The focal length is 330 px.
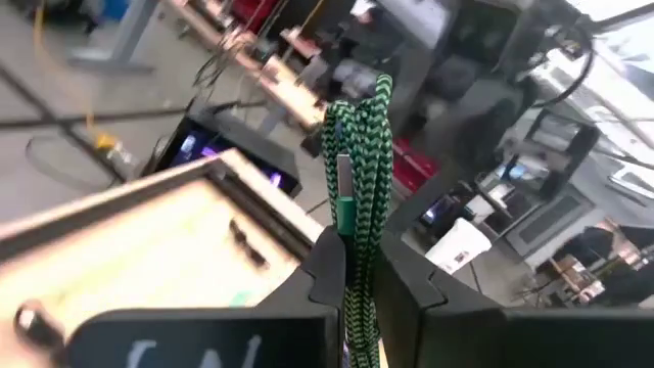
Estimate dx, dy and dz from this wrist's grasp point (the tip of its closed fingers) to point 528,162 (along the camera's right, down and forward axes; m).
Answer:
(0.125, -0.036, 0.113)

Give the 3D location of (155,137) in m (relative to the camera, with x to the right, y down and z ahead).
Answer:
(-1.195, -0.341, 2.263)

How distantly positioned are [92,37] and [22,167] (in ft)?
5.698

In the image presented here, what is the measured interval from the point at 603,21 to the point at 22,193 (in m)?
3.330

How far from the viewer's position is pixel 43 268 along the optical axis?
0.368 meters

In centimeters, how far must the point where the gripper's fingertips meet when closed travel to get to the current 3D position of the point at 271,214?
64.1

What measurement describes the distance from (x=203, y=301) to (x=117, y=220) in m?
0.173

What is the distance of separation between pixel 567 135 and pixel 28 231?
0.532 m

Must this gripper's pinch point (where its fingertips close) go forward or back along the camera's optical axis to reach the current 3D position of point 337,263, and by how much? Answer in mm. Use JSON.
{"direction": "back", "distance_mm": 31}

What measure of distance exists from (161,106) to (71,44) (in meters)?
0.725

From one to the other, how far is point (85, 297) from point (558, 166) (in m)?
0.477

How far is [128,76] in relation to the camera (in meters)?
2.603

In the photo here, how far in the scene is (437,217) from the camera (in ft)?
12.961

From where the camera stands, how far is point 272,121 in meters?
2.214

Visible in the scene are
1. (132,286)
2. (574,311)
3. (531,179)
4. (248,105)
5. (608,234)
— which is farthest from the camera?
(608,234)

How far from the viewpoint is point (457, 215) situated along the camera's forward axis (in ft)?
12.746

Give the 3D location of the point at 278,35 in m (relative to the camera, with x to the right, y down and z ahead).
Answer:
(-0.689, -2.043, 4.434)

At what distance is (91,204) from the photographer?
45.3 cm

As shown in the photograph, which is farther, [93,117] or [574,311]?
[93,117]

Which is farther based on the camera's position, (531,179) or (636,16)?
(636,16)

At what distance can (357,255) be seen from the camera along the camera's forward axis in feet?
0.314

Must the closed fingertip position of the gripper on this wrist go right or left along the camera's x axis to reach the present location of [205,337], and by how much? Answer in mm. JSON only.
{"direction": "left", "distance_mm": 23}

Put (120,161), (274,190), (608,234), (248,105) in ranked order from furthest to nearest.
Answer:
(608,234) > (248,105) > (120,161) > (274,190)

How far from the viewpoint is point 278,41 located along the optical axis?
445.3 centimetres

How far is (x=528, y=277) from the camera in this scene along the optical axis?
15.940 feet

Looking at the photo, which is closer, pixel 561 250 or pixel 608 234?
pixel 608 234

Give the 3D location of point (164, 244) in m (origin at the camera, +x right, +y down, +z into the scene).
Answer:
(-0.252, 0.088, 0.501)
